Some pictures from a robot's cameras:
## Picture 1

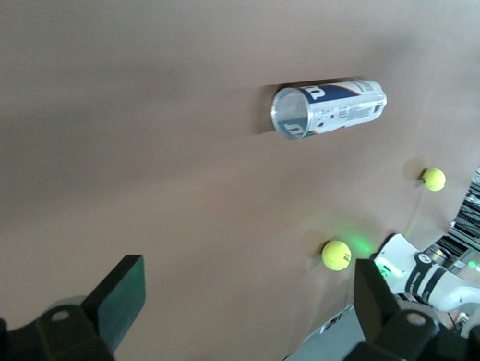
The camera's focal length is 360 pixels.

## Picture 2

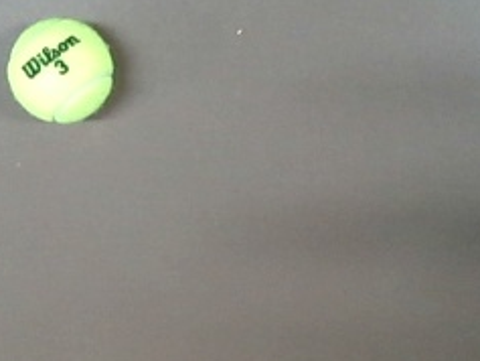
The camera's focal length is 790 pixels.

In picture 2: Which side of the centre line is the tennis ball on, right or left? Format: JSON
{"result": "left"}

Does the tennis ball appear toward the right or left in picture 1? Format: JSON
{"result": "right"}

